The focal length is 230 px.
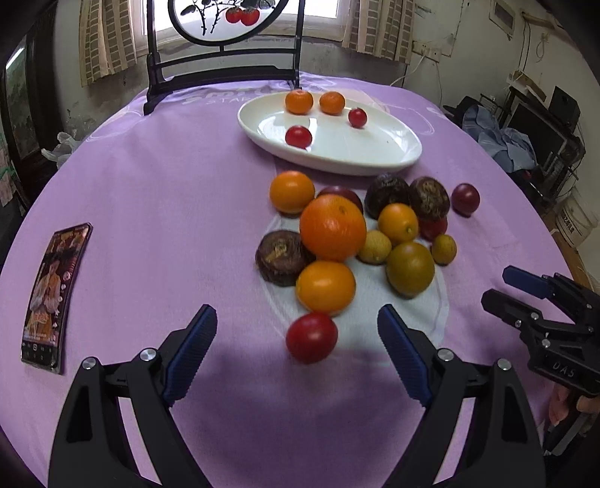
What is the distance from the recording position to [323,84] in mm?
483

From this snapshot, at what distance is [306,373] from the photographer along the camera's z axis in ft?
0.410

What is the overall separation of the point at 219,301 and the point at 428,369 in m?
0.131

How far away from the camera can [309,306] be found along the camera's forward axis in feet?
0.438

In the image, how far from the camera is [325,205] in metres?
0.137

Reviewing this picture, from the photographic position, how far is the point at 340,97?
32.7cm

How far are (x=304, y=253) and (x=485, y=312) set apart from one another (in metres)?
0.176

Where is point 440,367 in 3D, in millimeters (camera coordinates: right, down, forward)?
(52, 43, 63)

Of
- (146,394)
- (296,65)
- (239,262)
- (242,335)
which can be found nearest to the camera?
(146,394)

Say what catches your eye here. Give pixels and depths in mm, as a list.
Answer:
- round desk (150, 210): 194 mm
- smooth white oval plate (375, 150): 285 mm

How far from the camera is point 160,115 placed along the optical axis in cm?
33.9

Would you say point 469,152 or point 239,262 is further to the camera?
point 469,152

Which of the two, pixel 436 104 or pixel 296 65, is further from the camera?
pixel 436 104

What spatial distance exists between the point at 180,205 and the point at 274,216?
9.3 centimetres

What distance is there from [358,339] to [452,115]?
1.428 meters

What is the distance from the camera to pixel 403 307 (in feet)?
0.509

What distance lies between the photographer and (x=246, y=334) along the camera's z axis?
0.137m

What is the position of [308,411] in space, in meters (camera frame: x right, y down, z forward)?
(0.007, 0.096, 0.110)
